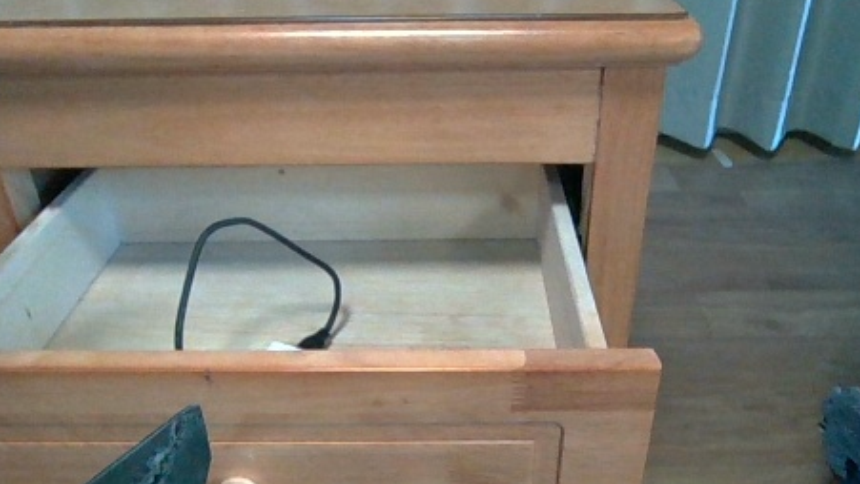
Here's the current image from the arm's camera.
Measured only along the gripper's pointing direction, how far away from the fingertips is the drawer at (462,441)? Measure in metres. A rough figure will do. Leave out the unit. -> 0.17
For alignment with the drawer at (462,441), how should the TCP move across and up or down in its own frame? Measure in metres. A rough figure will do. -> left by 0.00; down by 0.16
